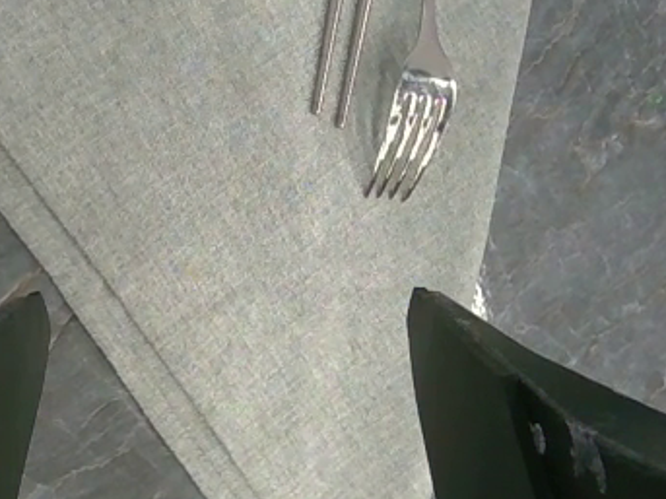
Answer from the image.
**Estimate depth: the surface at (30, 45). Report lengths in cm.**
25.1 cm.

**What distance separates the surface at (30, 45) from the surface at (278, 146), in cm?**
10.1 cm.

**What's the distance to the surface at (278, 146) from the camera position, in cm?**
29.9 cm.

**How much is the distance from the surface at (222, 439) to the surface at (511, 164), in cm?**
17.6 cm.

**Pick the nearer of the surface at (527, 154) and the surface at (222, 439).**
The surface at (222, 439).

